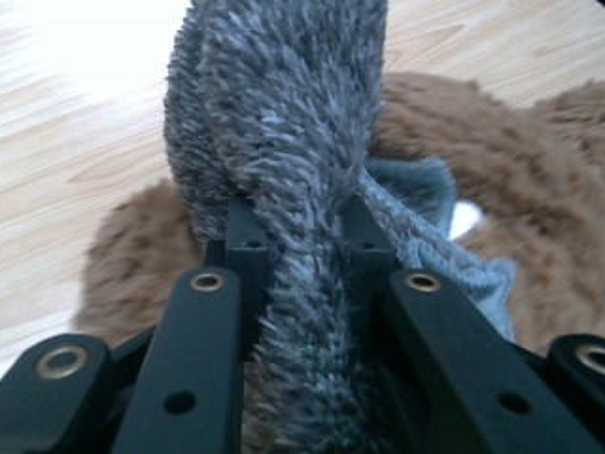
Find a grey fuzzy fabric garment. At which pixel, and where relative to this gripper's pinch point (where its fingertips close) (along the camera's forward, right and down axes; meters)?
(292, 122), offset (-0.010, 0.002, -0.020)

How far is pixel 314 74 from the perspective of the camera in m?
0.099

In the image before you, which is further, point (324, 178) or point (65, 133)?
point (65, 133)

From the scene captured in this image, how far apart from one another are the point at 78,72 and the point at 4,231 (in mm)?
118

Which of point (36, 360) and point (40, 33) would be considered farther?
point (40, 33)

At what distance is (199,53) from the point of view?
11.3 cm

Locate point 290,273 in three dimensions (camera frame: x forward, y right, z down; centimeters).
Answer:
(8.7, -0.3, 1.0)

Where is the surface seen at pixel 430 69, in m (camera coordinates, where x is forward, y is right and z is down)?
(0.324, 0.097, -0.121)

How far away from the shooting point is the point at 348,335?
0.087 m

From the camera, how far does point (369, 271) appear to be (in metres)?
0.087

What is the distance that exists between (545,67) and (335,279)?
13.98 inches

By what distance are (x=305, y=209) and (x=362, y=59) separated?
1.62 inches

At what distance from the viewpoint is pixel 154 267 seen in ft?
0.685

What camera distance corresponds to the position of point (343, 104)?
101 mm

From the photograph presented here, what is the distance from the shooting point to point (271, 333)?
8.5 cm

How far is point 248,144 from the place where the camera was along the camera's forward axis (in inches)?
3.85

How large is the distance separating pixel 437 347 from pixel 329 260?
3.3cm

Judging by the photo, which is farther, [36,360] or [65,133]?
[65,133]
